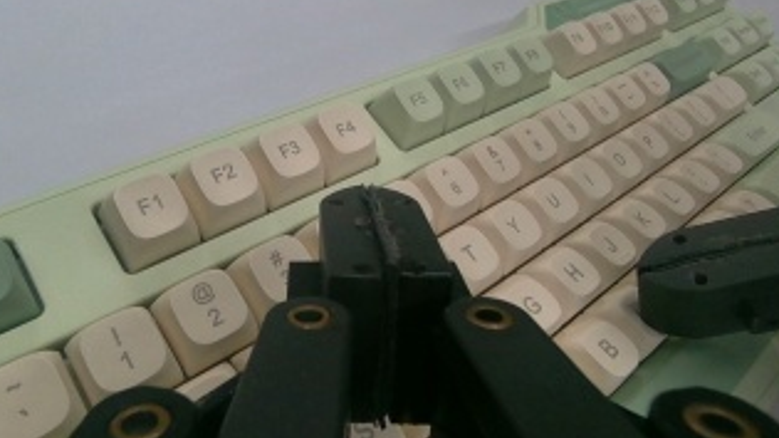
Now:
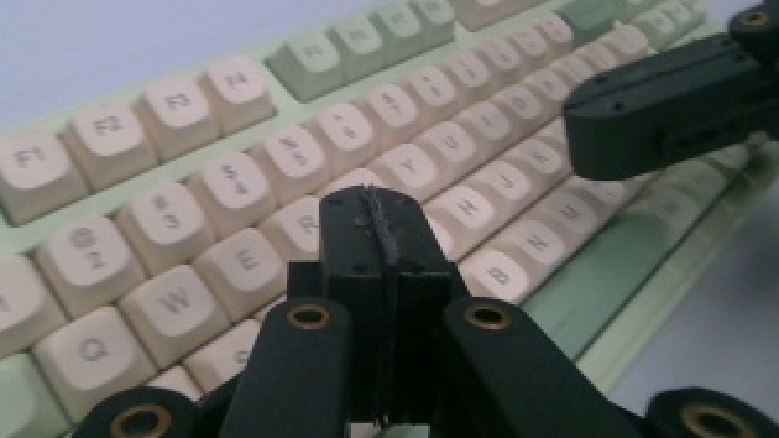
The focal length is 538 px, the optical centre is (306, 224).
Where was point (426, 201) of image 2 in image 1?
[528, 260]
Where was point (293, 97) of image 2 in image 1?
[394, 145]
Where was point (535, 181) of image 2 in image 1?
[639, 246]
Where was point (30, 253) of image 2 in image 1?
[147, 304]
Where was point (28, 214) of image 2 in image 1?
[143, 261]
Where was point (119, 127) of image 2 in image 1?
[235, 175]
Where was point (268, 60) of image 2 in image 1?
[370, 104]
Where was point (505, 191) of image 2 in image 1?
[610, 256]
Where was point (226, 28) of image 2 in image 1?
[311, 59]
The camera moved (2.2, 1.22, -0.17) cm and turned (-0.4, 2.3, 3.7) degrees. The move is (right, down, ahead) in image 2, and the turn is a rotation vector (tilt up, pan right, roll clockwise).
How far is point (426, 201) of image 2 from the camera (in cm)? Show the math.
Match in image 1: (528, 260)
Lens distortion: small
Corrected for the turn = (528, 260) rotated by (0.4, -2.3, -3.7) degrees = (505, 242)
Disparity in x = 505 − 426 = 79 px
Pixels from centre = 505 − 306 = 199 px
Depth = (focal length × move right − pixels from centre × move ahead) ÷ disparity = (538 × 2.2 − 199 × (-0.17)) ÷ 79 = (1183.6 − (-33.83)) ÷ 79 = 1217.43 ÷ 79 = 15.4 cm
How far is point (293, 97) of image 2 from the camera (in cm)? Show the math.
Match in image 1: (394, 145)
Lens distortion: small
Corrected for the turn = (394, 145) rotated by (0.4, -2.3, -3.7) degrees = (367, 137)
Disparity in x = 367 − 293 = 74 px
Pixels from centre = 367 − 306 = 61 px
Depth = (focal length × move right − pixels from centre × move ahead) ÷ disparity = (538 × 2.2 − 61 × (-0.17)) ÷ 74 = (1183.6 − (-10.37)) ÷ 74 = 1193.97 ÷ 74 = 16.1 cm
